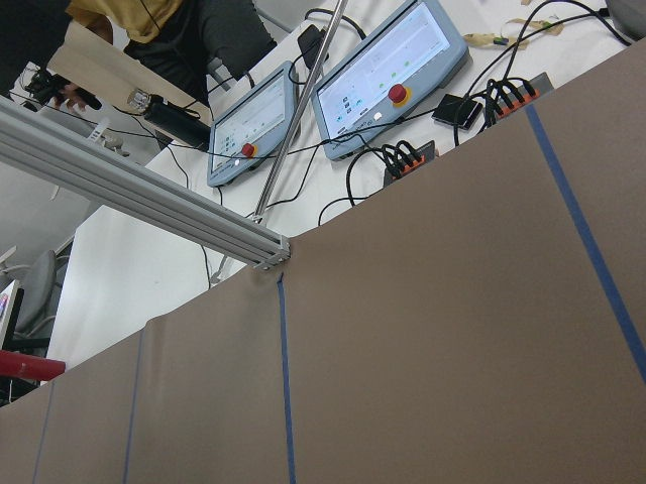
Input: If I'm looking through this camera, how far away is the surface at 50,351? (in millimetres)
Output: ~1498 millimetres
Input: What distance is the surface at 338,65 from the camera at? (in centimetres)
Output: ~92.5 centimetres
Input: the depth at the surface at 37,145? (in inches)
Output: ~18.3 inches
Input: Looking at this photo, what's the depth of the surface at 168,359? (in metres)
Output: ~0.832 metres
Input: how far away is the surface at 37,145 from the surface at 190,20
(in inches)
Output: ~45.0 inches
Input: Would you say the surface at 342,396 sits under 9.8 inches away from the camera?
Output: no
